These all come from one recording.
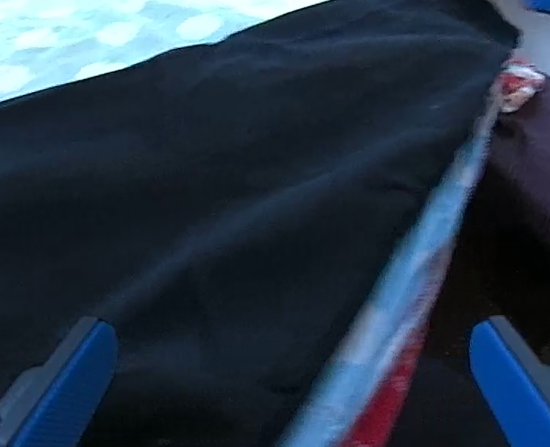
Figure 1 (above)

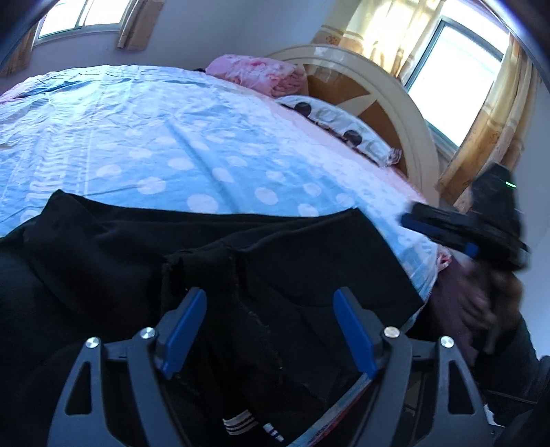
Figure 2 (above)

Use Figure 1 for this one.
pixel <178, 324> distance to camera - 13.5 centimeters
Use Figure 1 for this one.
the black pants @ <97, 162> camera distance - 16.6 centimeters
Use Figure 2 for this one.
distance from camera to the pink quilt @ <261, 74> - 91.0 centimeters
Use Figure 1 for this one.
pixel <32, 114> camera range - 16.6 centimeters
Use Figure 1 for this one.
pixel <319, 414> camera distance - 13.7 centimeters
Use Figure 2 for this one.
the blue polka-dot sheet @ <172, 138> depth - 26.1 centimeters
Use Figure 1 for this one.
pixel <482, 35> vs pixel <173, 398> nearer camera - pixel <173, 398>
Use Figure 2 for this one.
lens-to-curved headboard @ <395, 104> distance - 80.3 centimeters
